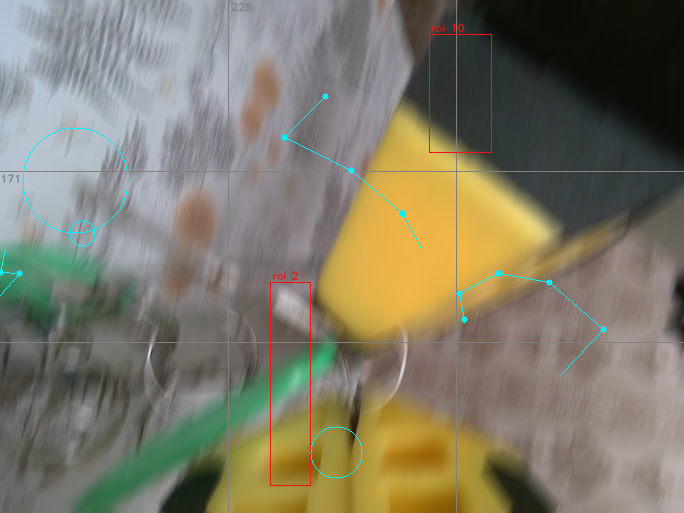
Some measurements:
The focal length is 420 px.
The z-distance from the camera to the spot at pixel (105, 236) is 0.24 m.
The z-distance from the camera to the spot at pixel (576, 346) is 0.57 m.
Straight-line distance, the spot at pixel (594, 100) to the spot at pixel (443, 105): 0.04 m.
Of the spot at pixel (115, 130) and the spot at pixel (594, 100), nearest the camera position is the spot at pixel (594, 100).
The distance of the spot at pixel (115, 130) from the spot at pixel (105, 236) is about 0.06 m.
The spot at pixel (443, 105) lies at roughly 0.07 m from the camera.
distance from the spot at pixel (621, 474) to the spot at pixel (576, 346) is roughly 0.16 m
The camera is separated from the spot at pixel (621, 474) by 0.50 m.
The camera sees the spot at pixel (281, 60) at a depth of 0.39 m.
